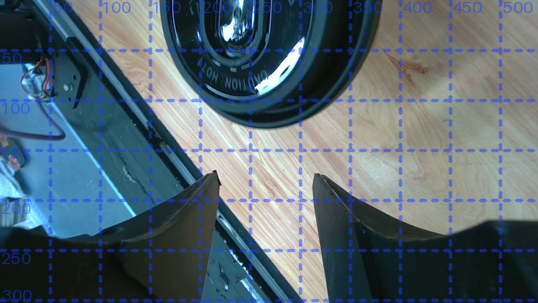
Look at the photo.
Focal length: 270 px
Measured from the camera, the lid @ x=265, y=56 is 0.104 m away.
